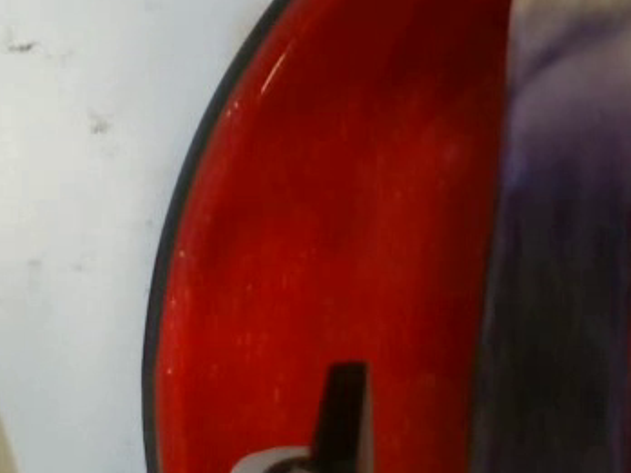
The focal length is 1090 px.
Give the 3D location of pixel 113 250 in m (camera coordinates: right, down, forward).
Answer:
(-0.045, 0.003, 0.252)

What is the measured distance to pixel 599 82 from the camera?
196 mm

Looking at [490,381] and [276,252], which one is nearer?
[490,381]

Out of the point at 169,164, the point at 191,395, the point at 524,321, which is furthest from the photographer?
the point at 169,164

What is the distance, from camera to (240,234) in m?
0.226

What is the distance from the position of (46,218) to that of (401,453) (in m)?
0.096

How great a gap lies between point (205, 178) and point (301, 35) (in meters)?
0.034

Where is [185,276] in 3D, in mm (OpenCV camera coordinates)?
(-26, 8, 221)

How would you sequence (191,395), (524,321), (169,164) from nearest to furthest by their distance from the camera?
1. (524,321)
2. (191,395)
3. (169,164)

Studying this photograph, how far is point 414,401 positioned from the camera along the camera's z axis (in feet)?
0.794

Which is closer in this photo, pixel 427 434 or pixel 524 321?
pixel 524 321

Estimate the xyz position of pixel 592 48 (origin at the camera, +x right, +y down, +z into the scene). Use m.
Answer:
(0.050, -0.034, 0.196)

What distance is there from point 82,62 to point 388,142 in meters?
0.071

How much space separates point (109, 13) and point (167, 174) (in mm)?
38

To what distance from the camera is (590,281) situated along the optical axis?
0.653ft

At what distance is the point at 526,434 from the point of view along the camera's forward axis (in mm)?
202

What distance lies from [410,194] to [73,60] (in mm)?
81

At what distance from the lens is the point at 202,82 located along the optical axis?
9.63 inches

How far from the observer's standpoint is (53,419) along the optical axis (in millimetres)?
258

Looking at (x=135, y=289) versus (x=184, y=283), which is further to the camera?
(x=135, y=289)

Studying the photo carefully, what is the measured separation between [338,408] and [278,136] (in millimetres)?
81

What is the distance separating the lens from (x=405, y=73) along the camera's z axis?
0.228 metres

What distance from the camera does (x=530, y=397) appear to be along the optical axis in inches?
7.93
